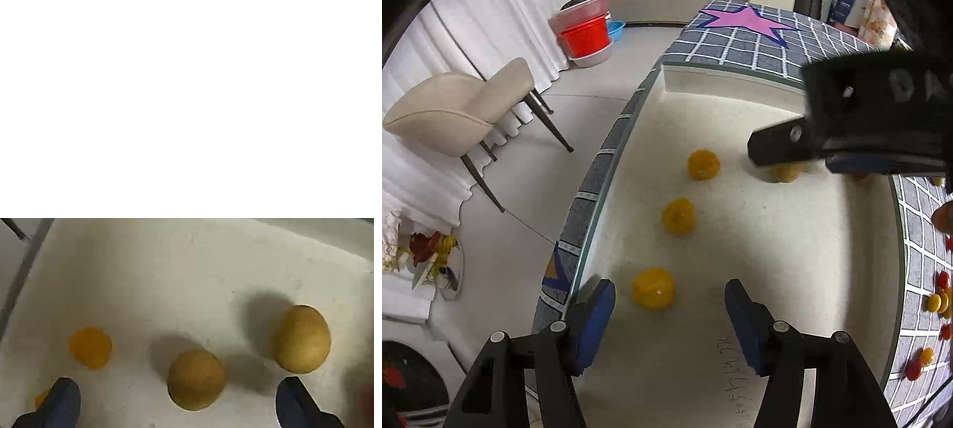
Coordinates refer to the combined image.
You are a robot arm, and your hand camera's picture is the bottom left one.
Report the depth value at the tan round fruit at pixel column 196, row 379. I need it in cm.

12.4 cm

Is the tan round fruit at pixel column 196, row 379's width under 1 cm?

no

